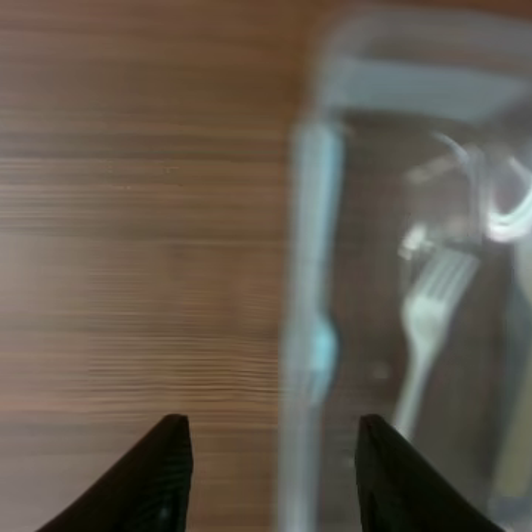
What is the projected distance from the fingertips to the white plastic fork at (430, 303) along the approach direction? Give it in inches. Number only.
6.9
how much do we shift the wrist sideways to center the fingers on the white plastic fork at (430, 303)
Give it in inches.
right by 3.5
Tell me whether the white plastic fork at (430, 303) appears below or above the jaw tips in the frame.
above
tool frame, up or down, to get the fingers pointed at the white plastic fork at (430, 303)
down
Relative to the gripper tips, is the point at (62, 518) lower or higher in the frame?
lower
